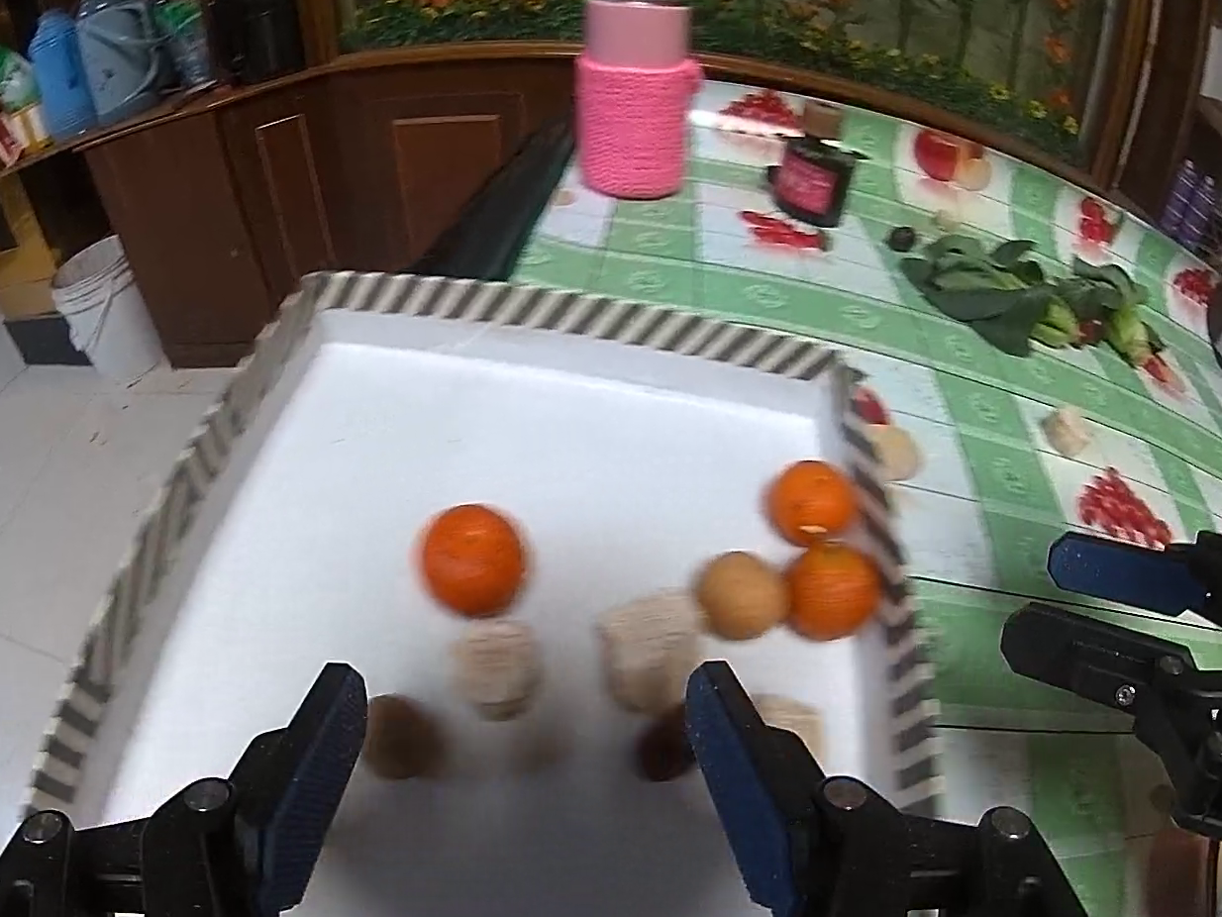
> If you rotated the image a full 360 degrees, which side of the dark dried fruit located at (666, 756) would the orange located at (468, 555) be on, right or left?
left
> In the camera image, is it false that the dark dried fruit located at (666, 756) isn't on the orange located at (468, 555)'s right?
yes
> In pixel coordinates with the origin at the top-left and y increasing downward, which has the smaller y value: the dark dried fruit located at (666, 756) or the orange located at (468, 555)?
the orange
